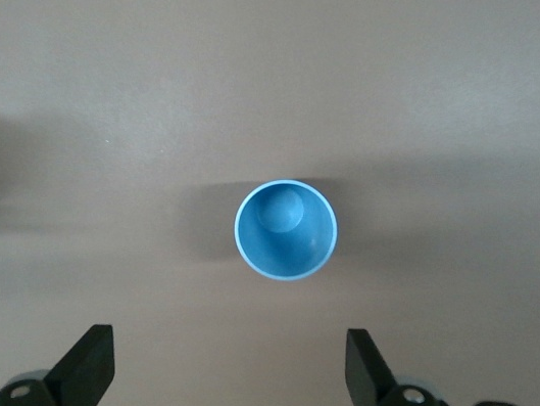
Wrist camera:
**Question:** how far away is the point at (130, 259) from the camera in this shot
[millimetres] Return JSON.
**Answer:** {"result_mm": 413}

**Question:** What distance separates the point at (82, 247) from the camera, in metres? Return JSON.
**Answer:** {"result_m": 0.410}

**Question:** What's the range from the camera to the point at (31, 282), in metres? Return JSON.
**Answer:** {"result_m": 0.414}

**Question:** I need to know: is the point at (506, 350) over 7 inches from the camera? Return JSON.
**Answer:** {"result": true}

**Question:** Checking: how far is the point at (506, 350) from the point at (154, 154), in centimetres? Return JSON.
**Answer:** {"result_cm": 43.3}

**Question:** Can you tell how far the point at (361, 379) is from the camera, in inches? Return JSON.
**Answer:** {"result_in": 5.0}

